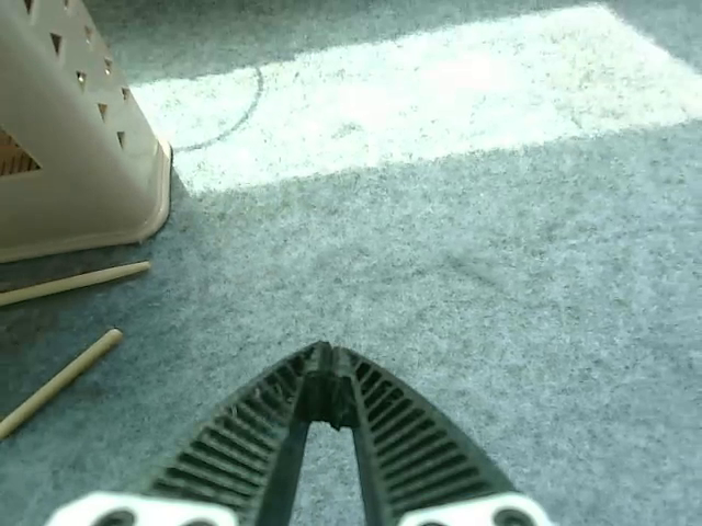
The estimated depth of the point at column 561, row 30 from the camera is 31 cm.
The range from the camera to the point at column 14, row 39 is 15 cm.
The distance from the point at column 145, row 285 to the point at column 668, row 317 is 24 cm.
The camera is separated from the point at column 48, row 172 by 20 cm.
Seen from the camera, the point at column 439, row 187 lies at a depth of 25 cm.
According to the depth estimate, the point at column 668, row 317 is 22 cm from the camera.
